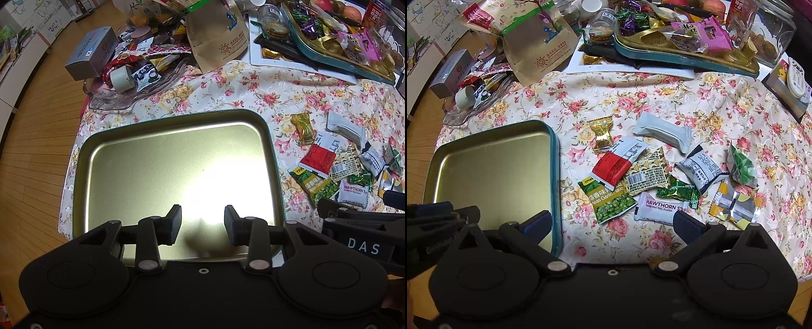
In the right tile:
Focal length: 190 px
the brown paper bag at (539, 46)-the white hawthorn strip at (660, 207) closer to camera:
white hawthorn strip
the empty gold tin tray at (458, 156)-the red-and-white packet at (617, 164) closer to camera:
red-and-white packet
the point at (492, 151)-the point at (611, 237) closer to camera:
point at (611, 237)
